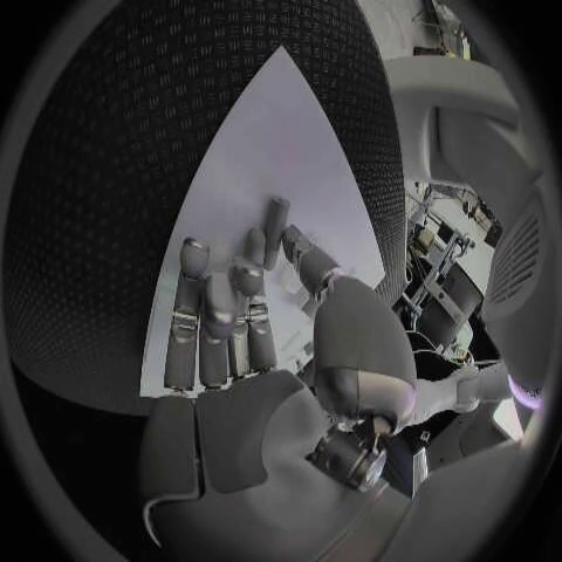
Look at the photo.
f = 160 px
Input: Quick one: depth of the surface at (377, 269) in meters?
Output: 0.285 meters
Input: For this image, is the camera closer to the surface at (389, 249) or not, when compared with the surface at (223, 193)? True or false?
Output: false
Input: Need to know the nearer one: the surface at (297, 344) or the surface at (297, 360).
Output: the surface at (297, 344)
